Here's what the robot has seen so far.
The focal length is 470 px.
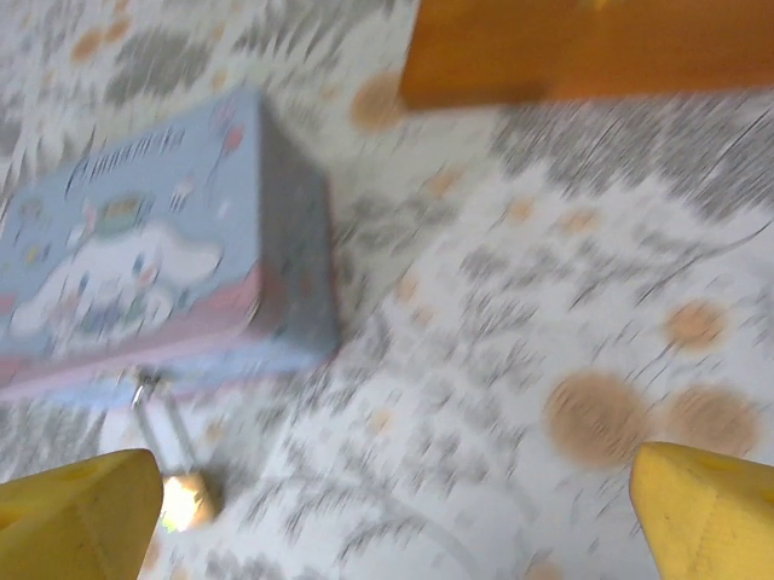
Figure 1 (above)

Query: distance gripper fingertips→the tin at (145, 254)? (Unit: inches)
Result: 6.9
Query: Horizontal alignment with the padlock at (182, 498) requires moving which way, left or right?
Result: left
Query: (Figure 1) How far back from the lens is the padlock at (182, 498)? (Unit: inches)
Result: 9.1
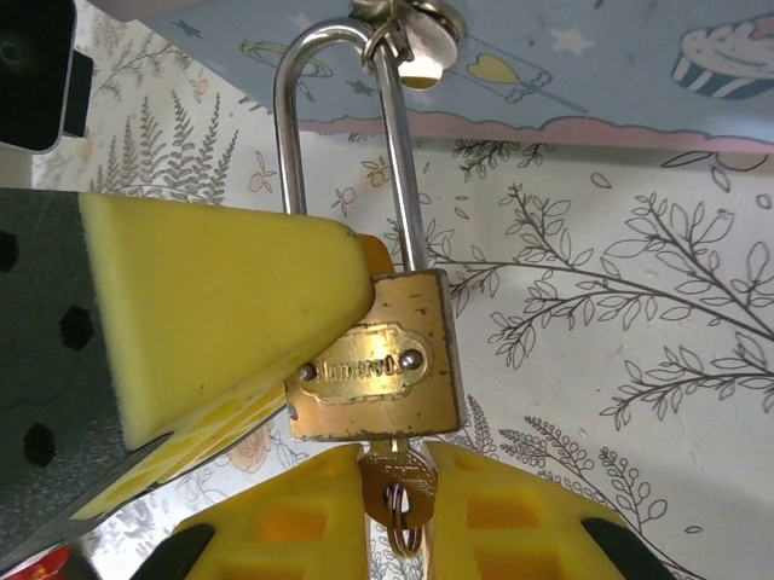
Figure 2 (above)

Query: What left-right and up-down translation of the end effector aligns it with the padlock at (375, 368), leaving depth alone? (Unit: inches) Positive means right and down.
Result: (-0.1, -1.2)
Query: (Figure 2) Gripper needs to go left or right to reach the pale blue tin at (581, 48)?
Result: right
